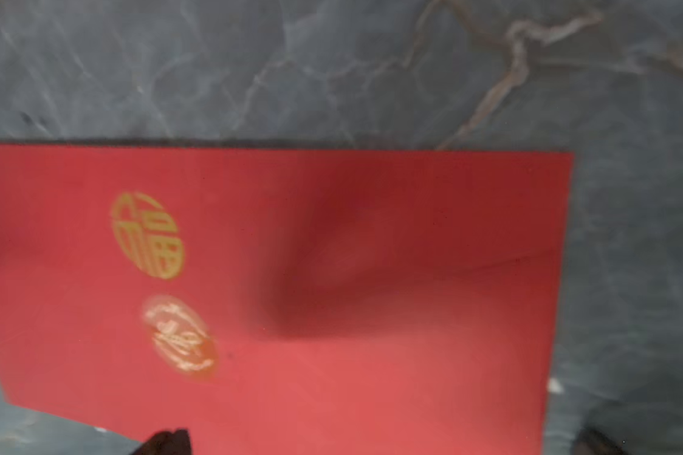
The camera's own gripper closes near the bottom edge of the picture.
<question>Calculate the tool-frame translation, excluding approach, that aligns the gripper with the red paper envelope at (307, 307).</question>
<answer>0.021 m left / 0.020 m up</answer>
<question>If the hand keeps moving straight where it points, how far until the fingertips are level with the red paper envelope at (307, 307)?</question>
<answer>~0.025 m</answer>
